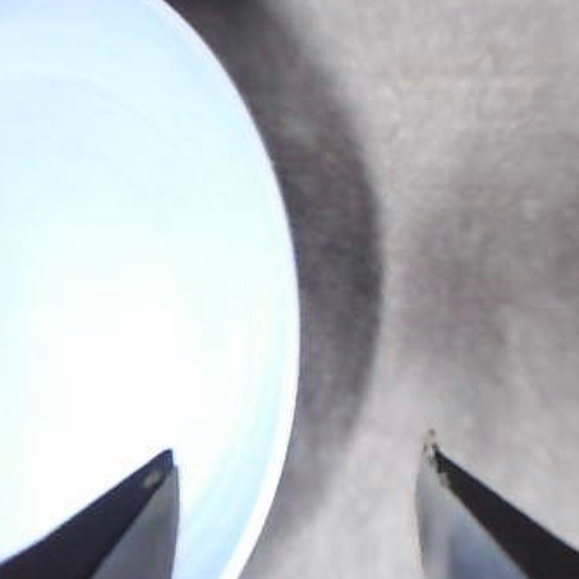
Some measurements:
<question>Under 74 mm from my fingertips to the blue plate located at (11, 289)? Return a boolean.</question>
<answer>False</answer>
